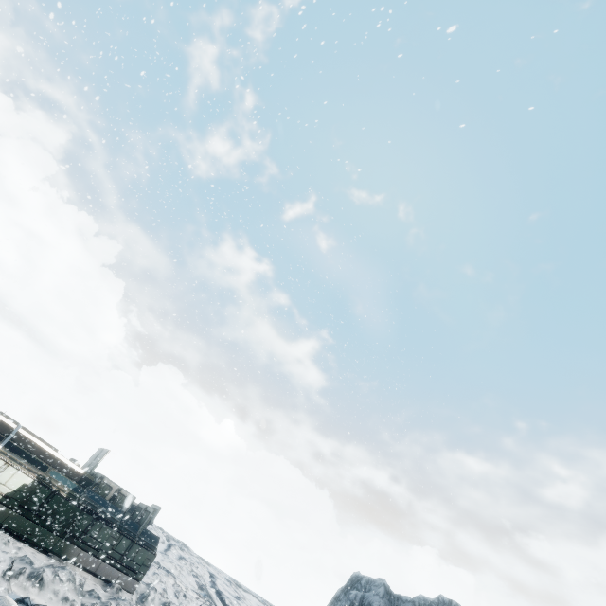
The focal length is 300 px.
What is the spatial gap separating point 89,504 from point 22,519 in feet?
12.0

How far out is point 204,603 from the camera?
3344 centimetres

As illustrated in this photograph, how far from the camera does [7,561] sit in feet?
51.9

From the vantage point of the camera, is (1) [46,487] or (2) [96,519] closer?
(1) [46,487]

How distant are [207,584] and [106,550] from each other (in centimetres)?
2694

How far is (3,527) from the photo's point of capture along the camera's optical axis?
63.0 ft

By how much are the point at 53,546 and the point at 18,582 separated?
5410mm

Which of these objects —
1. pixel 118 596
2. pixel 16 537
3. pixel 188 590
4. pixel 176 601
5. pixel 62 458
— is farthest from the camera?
pixel 188 590

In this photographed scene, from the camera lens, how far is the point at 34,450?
22.8 m

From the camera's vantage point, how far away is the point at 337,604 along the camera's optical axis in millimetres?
31938

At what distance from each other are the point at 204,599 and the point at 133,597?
1634 cm

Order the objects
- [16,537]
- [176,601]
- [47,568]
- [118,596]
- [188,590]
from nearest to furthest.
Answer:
[47,568]
[16,537]
[118,596]
[176,601]
[188,590]

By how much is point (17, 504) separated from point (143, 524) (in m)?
8.99

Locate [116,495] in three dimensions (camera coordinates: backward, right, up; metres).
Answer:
(-25.22, -15.49, -16.04)

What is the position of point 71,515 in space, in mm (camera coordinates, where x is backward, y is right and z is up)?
(-21562, -16475, -15127)

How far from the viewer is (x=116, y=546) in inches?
900

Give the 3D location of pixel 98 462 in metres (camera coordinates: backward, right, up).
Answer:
(-27.91, -18.88, -14.69)

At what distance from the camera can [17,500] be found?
19922mm

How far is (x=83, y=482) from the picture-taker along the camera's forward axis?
957 inches

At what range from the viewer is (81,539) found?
70.9ft

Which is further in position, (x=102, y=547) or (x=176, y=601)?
(x=176, y=601)

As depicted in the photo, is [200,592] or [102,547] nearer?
[102,547]

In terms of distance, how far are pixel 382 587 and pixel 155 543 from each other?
875 inches
